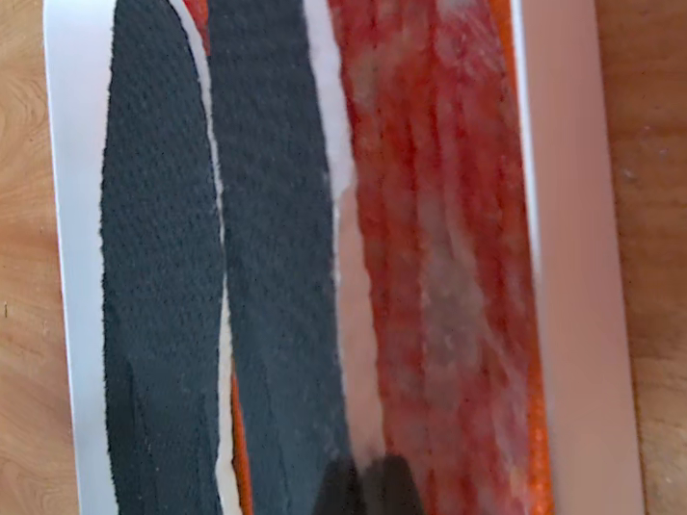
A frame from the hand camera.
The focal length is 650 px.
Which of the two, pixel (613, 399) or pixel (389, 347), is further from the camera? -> pixel (389, 347)
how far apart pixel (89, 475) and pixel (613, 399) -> around 18.7 centimetres
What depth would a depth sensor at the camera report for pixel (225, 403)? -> around 19.2 centimetres
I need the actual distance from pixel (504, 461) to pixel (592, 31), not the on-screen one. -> around 7.9 centimetres
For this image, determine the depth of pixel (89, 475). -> around 24.4 centimetres
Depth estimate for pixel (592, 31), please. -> around 11.8 centimetres
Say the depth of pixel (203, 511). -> around 20.9 centimetres
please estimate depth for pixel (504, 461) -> around 13.3 centimetres
